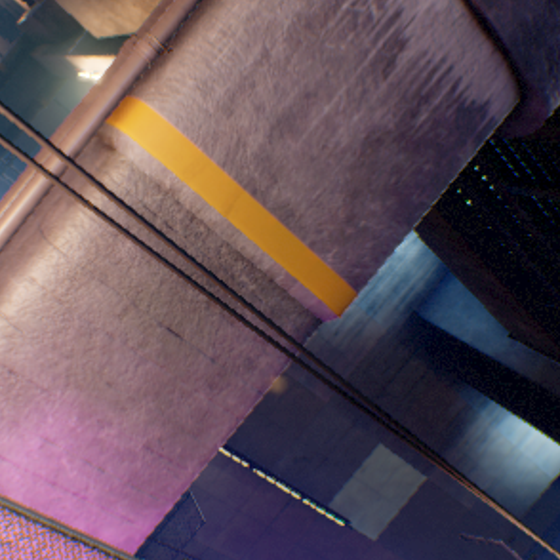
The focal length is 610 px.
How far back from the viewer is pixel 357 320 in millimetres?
19610

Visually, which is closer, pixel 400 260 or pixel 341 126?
pixel 341 126

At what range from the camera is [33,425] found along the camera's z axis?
567 centimetres

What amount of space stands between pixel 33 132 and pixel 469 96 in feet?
16.9

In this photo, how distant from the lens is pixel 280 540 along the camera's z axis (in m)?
21.3

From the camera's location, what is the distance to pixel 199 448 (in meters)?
6.66

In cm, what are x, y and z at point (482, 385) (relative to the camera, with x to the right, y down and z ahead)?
(584, 308, 1924)

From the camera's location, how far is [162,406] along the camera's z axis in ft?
20.5

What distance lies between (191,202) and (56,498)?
3318 mm

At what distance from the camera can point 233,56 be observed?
17.5 feet

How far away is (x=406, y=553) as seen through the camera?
24496 mm

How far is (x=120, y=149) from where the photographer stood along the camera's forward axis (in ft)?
17.5

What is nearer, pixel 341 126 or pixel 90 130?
pixel 90 130

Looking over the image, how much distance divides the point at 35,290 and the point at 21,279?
16 centimetres

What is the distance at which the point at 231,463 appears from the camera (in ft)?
63.2

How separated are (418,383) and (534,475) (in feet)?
27.1

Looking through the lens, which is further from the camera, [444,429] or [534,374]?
[444,429]

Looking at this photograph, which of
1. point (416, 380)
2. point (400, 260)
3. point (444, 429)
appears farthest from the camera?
point (444, 429)

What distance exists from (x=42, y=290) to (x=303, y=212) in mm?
2649

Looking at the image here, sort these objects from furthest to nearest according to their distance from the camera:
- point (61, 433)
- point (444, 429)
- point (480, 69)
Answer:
1. point (444, 429)
2. point (480, 69)
3. point (61, 433)

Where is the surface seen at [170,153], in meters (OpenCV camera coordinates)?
(-1.01, -1.15, 5.36)

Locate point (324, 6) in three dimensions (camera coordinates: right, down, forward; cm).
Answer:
(37, -249, 556)

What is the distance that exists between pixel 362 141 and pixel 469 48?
1.47 meters
